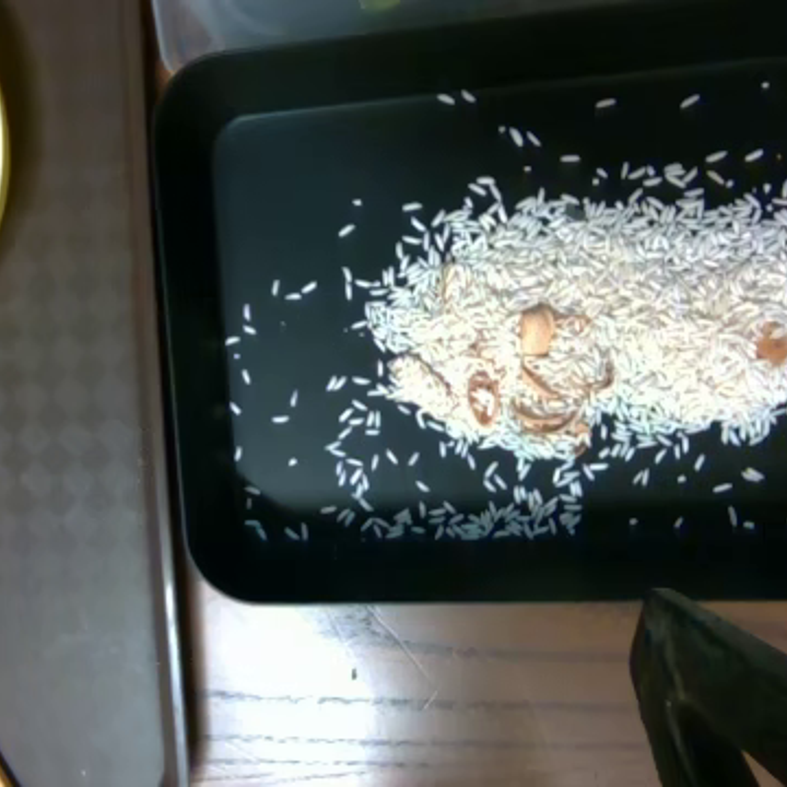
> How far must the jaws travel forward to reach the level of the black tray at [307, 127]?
21.1cm more.
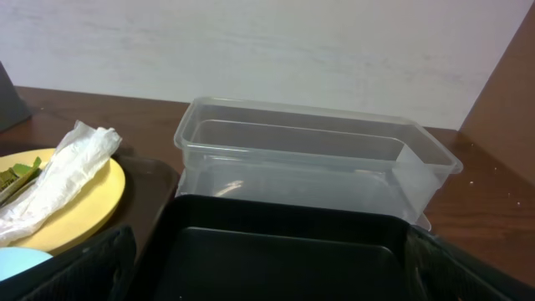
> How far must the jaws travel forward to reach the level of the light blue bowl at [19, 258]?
7.8cm more.
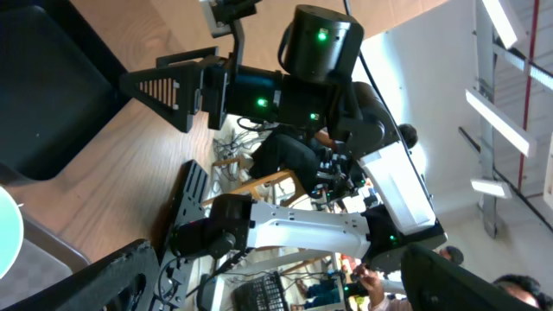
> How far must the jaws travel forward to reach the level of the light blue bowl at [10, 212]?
14.5cm more.
